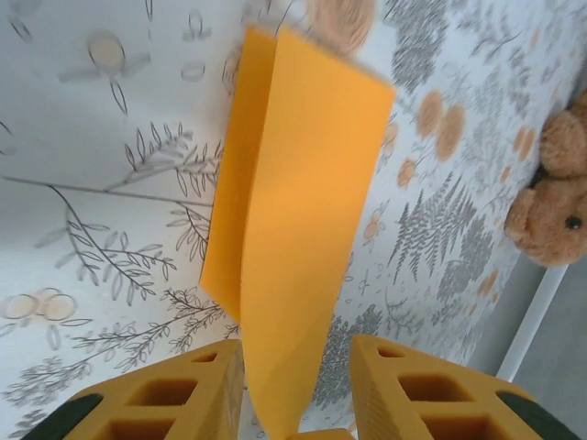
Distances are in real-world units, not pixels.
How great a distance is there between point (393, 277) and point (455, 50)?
0.16 metres

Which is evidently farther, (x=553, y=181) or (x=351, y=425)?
(x=553, y=181)

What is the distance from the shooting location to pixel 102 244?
114 millimetres

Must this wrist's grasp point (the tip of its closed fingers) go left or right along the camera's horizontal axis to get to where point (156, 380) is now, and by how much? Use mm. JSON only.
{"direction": "left", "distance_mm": 28}

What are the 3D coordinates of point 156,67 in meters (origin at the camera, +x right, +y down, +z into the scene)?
(-0.040, -0.045, 0.106)

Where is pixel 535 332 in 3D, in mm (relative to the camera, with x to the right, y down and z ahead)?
(468, 214, 682)

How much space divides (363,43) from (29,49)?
0.13 metres

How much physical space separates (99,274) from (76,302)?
11 mm

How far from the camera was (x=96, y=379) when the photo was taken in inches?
5.12

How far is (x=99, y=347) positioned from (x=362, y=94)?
5.83 inches

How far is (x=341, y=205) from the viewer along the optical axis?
0.591ft

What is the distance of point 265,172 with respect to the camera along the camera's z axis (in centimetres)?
13.2

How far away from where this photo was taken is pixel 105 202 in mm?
110

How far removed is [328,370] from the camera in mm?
259

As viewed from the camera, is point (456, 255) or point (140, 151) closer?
point (140, 151)

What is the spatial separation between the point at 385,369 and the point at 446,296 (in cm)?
36.3

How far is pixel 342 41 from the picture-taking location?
15.4 cm

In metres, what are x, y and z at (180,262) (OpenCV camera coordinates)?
(-0.042, 0.016, 0.137)

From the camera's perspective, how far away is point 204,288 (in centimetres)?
15.0

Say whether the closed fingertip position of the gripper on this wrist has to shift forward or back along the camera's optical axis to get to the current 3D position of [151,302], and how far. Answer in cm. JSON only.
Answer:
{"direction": "forward", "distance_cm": 4.1}

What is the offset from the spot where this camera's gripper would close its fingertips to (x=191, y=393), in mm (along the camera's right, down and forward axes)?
(-21, -1, -23)

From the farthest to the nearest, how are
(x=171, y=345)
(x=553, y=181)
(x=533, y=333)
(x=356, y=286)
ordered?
1. (x=533, y=333)
2. (x=553, y=181)
3. (x=356, y=286)
4. (x=171, y=345)

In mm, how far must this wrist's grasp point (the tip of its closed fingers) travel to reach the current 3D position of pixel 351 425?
294

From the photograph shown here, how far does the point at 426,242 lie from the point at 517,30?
0.18 metres

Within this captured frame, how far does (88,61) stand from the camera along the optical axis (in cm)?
9.4

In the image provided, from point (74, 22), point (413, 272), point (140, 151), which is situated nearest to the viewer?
point (74, 22)

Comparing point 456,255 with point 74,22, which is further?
point 456,255
